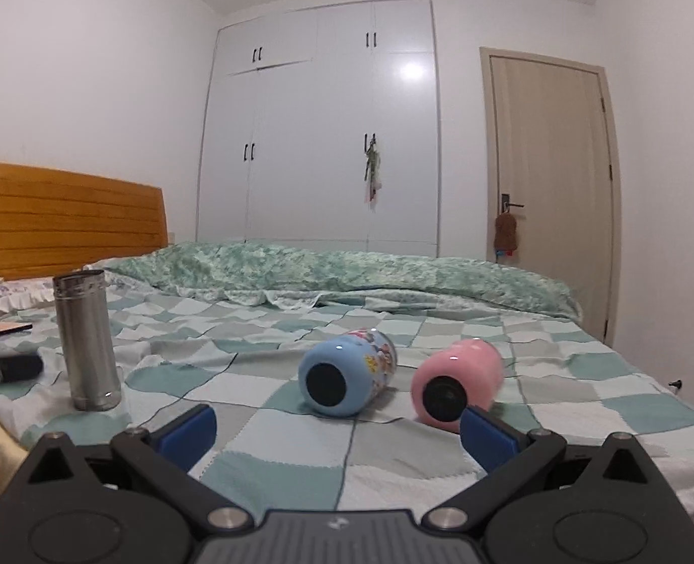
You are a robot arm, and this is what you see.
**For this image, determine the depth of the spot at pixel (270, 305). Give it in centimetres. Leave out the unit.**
110.2

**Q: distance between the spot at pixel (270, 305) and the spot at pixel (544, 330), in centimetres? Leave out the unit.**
76.0

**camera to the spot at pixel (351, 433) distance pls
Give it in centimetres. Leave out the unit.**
32.8

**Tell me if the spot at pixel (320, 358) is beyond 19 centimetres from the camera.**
yes

